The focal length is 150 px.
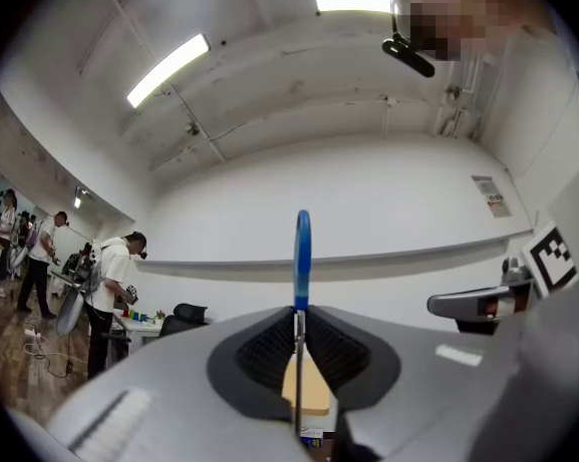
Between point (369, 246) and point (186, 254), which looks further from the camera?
point (186, 254)

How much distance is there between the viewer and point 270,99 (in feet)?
4.82

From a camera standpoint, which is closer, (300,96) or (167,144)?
(300,96)

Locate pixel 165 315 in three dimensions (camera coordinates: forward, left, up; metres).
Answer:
(1.146, 1.249, -0.835)

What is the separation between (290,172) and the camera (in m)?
1.56

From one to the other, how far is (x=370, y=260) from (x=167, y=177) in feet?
11.24

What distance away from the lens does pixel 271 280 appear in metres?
1.23

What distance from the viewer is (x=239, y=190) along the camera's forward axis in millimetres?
1646

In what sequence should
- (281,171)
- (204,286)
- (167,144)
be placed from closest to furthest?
(204,286) < (281,171) < (167,144)

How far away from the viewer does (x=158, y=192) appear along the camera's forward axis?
2.33 m

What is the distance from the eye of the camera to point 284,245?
1177 mm

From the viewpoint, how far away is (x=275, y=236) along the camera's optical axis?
1.24m

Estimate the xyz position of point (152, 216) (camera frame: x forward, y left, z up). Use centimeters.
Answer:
(208.9, 236.3, 25.2)

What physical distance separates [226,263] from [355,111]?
2.10m

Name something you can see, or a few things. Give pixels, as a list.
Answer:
- blue handle [302,260]

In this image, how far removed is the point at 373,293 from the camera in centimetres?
96.9

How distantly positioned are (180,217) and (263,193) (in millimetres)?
1243

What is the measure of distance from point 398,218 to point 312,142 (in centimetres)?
135.4
